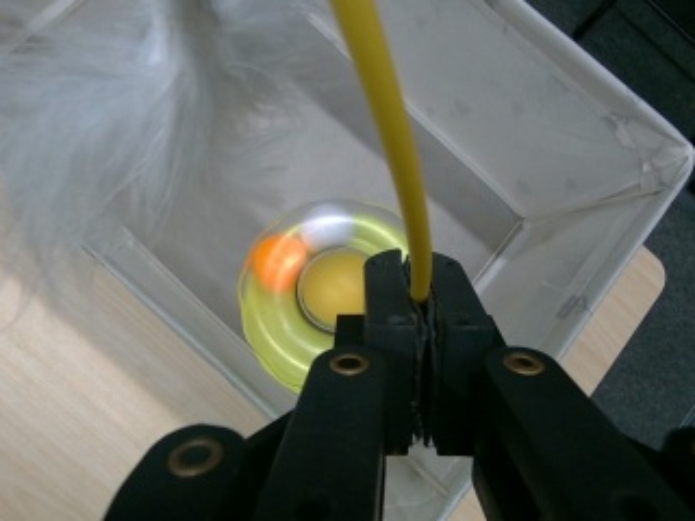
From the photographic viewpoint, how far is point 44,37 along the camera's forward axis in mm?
421

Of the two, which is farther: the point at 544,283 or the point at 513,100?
the point at 513,100

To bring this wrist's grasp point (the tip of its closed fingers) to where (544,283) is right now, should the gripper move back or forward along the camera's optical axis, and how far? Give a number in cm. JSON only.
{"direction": "forward", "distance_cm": 22.2}

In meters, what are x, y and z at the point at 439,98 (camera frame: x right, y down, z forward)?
(0.085, -0.148, 0.428)

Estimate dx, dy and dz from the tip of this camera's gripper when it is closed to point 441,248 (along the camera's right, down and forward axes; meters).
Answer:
(0.077, -0.018, 0.337)

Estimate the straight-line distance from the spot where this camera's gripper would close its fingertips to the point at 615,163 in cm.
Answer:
29.1

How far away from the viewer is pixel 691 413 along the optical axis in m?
1.177

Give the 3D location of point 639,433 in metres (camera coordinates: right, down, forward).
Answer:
(0.739, 0.437, 1.157)

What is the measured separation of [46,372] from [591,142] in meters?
0.468

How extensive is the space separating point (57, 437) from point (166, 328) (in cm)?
12.0

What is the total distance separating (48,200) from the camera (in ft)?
1.374

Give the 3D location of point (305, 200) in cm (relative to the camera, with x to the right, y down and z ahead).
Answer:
(-3.9, -5.5, 44.1)

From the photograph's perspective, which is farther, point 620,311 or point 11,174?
point 620,311

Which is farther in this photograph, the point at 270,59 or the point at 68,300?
the point at 270,59

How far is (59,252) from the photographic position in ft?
1.360

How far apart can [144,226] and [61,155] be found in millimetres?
96

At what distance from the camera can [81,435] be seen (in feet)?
1.302

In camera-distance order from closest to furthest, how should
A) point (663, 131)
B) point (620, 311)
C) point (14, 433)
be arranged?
point (663, 131)
point (14, 433)
point (620, 311)

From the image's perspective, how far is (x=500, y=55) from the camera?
1.104 ft

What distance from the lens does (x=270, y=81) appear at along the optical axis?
1.481 ft

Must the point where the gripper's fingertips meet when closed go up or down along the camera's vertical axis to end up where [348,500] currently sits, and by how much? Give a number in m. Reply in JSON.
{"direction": "down", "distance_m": 0.019}

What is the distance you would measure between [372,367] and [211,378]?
14.58 inches

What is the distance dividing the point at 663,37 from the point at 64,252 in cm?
159.5

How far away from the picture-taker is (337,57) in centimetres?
46.2

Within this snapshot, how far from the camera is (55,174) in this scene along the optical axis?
0.421m

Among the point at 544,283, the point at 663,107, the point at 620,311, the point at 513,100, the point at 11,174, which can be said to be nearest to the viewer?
the point at 544,283
